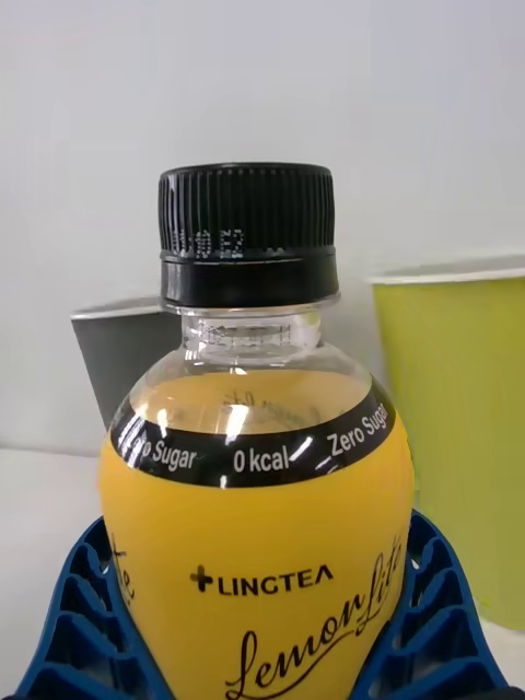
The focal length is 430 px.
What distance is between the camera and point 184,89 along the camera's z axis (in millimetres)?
428

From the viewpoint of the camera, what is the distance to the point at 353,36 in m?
0.362

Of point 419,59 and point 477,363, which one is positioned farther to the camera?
point 419,59

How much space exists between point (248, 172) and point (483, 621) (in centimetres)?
32.1

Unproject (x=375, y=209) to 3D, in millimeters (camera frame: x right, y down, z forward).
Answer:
(106, -131, 397)

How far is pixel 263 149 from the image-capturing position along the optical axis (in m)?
0.418

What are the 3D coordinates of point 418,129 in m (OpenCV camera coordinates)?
(0.135, -0.190, 0.365)

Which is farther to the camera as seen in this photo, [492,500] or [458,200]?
[458,200]

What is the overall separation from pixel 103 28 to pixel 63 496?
0.519 m

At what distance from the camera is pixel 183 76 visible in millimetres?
425

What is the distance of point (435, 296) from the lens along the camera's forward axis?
0.235m

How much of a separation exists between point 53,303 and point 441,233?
48.4 centimetres

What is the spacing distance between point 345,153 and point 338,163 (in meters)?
0.010

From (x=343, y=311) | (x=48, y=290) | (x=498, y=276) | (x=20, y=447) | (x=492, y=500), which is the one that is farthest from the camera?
(x=20, y=447)

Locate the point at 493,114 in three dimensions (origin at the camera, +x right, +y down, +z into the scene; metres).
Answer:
(0.188, -0.191, 0.342)

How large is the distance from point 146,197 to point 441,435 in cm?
39.3

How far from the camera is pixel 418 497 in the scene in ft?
1.023

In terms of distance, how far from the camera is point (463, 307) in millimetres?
225

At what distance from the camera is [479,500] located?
26.0 cm

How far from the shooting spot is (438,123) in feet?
1.175

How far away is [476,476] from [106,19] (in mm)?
535

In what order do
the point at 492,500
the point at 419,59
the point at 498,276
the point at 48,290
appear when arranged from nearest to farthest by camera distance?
the point at 498,276 → the point at 492,500 → the point at 419,59 → the point at 48,290
